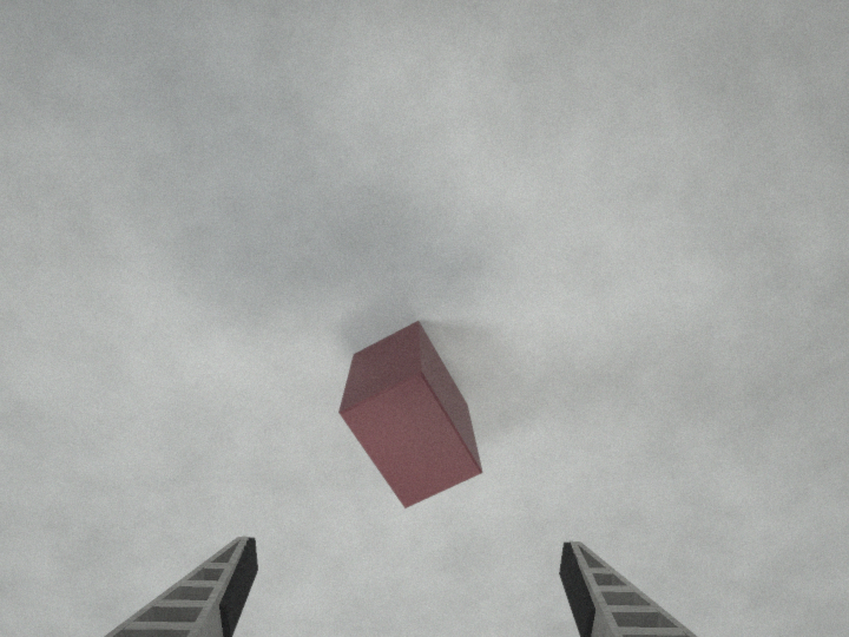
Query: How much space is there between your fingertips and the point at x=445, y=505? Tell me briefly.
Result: Around 20.3cm to the point at x=445, y=505.
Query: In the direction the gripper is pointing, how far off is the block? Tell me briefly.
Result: 8.9cm ahead.
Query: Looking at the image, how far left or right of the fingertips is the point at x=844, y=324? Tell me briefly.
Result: That's 27.4cm right.
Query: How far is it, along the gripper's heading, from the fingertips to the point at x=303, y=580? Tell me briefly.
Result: 16.6cm.
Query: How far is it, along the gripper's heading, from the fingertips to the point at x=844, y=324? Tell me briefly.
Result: Roughly 16.7cm.
